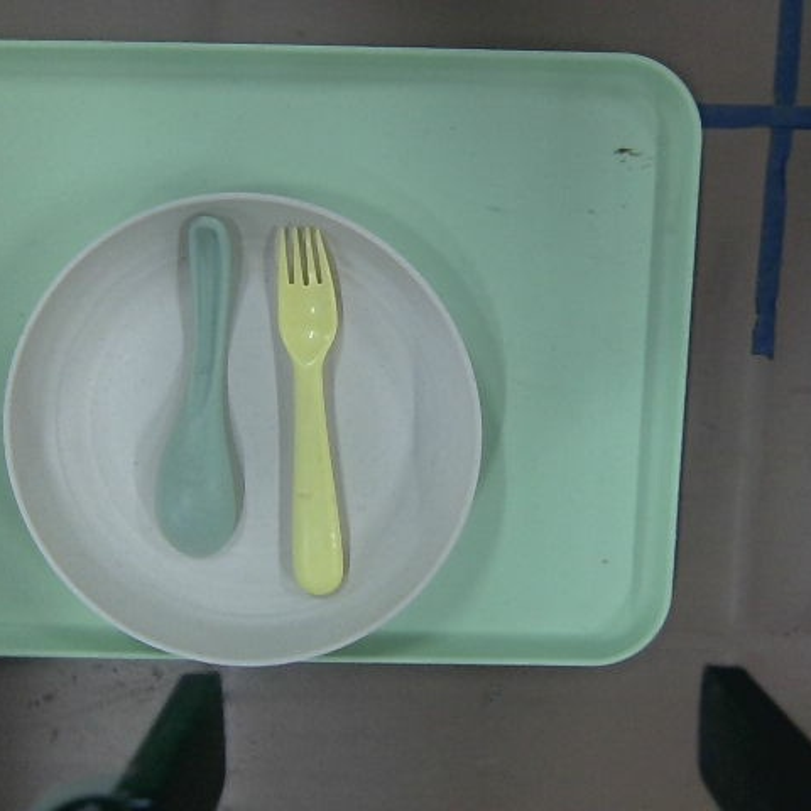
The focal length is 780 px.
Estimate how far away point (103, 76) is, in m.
0.282
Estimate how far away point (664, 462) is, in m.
0.305
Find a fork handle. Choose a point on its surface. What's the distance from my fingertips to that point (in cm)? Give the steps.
Where the fingertips would meet: at (458, 693), depth ≈ 16.0 cm
Fork handle: at (315, 524), depth ≈ 29.9 cm
Ahead = object depth − fingertip depth = 29.9 − 16.0 = 13.9 cm
Right of the fingertips ≈ -4.5 cm
Down from the fingertips ≈ -1.2 cm
Straight-line distance = √(ahead² + right² + down²) = √(13.9² + (-4.5)² + (-1.2)²) = 14.7 cm
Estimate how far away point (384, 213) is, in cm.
29.0
